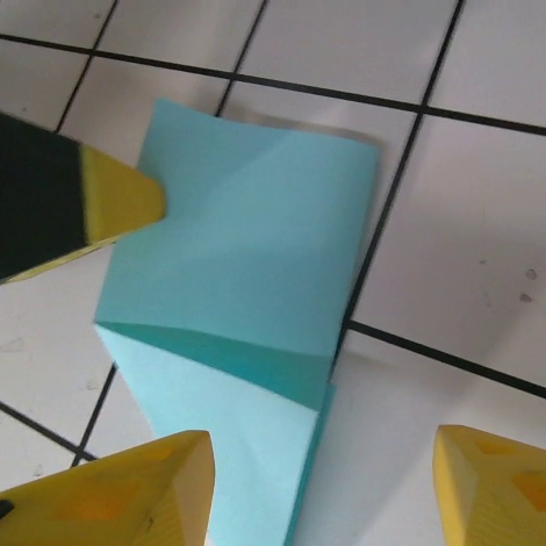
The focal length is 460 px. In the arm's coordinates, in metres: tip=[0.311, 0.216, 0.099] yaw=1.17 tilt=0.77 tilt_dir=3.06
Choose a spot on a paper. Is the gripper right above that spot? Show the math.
Paper: at (224, 296)
Going straight down, the gripper lands at: (389, 430)
Error right in the image ≈ -0.068 m
Error up in the image ≈ 0.057 m
Image right, in the arm's axes = (cos(yaw), sin(yaw)) = (cos(1.17), sin(1.17)) = (0.390, 0.921)
Image up, in the arm's axes = (-sin(yaw), cos(yaw)) = (-0.921, 0.390)
Move = error right * image right + error up * image up = -0.068 * (0.390, 0.921) + 0.057 * (-0.921, 0.390) = (-0.079, -0.040) m
Target = tip + move = (0.311, 0.216) + (-0.079, -0.040) = (0.232, 0.176) m
Distance to move = sqrt((-0.079)^2 + (-0.040)^2) = 0.089 m
Lined up (within 0.02 m)? 0.089 >= 0.02, so no
